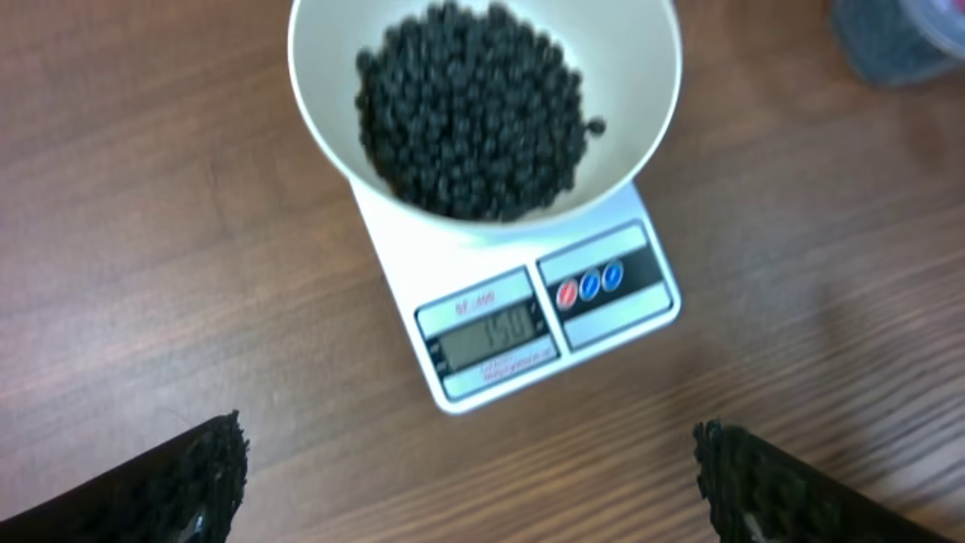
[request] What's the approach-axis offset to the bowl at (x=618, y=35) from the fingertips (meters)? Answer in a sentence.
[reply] The bowl at (x=618, y=35) lies ahead of the gripper tips, along the gripper axis, by 0.203 m.
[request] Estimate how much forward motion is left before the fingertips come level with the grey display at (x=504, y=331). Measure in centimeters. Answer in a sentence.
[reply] For the fingertips to be even with the grey display at (x=504, y=331), the arm must advance 15.9 cm.
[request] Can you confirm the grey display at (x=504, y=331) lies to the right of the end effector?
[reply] Yes.
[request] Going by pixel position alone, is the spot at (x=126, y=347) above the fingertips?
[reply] Yes.
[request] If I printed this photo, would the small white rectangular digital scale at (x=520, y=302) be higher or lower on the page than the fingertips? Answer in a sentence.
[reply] In the photo, the small white rectangular digital scale at (x=520, y=302) appears higher than the fingertips.
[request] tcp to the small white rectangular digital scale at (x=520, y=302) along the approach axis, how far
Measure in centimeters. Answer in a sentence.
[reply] The approach depth from the fingertips to the small white rectangular digital scale at (x=520, y=302) is about 16.7 cm.
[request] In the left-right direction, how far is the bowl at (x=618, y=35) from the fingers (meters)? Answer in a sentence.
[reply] To be in line with the bowl at (x=618, y=35), the fingertips should slide 0.068 m right.
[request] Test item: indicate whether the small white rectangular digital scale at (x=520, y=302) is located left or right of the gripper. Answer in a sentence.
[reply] To center on the small white rectangular digital scale at (x=520, y=302), the arm must translate right.
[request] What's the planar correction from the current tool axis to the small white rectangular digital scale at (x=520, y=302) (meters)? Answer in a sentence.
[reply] To line the gripper up with the small white rectangular digital scale at (x=520, y=302) in its own frame, it should move 0.021 m right and 0.063 m down.
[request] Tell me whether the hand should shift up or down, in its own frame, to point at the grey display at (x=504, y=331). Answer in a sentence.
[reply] In the gripper's own frame, the vertical direction toward the grey display at (x=504, y=331) is down.
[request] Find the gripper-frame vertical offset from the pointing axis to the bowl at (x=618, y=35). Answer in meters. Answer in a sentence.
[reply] The up/down offset of the bowl at (x=618, y=35) from the tool axis, in the gripper's own frame, is 0.072 m up.
